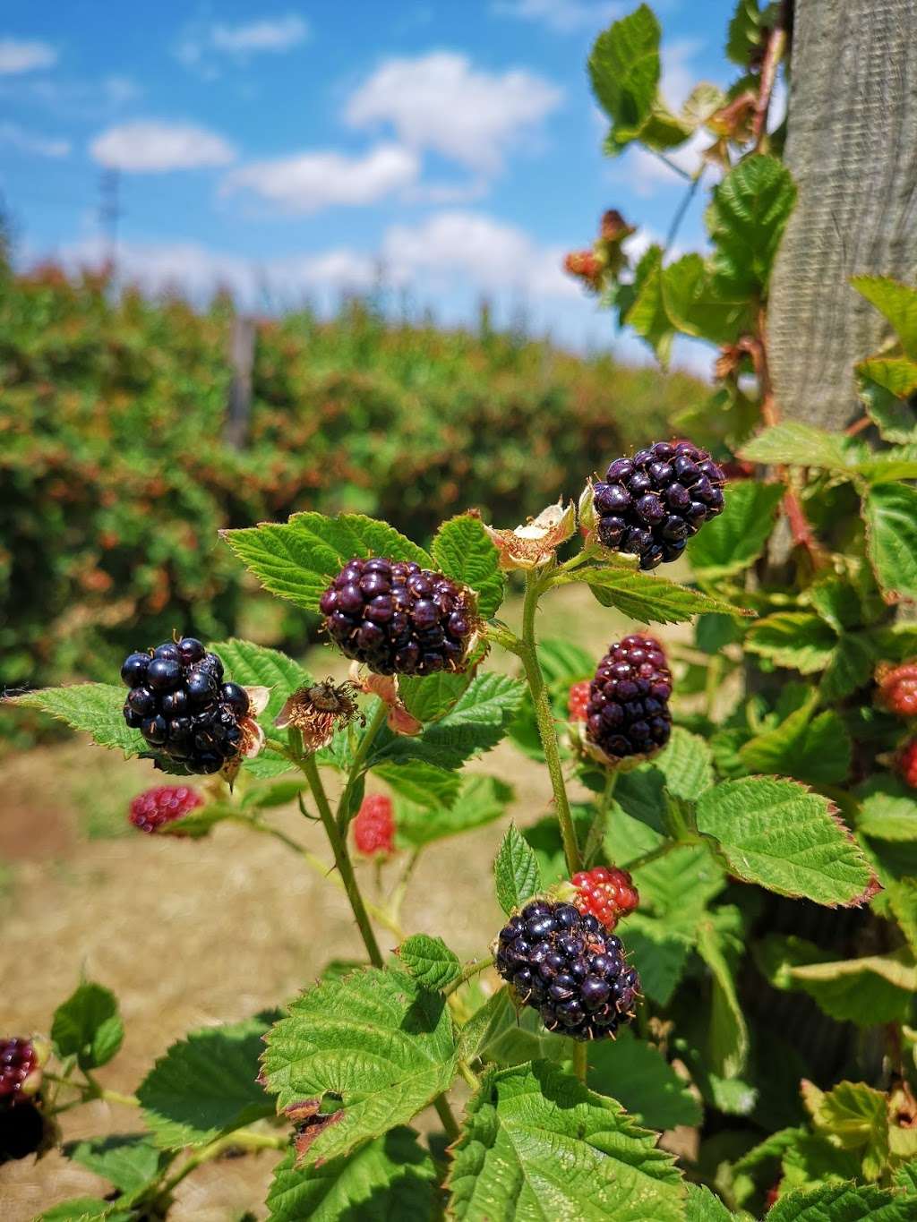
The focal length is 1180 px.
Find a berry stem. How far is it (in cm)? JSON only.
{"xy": [546, 722], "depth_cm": 21.0}
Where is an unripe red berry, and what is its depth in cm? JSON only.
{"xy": [163, 806], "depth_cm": 28.3}
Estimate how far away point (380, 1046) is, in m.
0.216
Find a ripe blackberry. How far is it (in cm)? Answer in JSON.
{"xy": [398, 618], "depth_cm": 18.0}
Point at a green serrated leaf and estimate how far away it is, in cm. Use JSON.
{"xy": [314, 551], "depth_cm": 20.7}
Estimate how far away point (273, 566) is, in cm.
20.8
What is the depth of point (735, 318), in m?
0.322
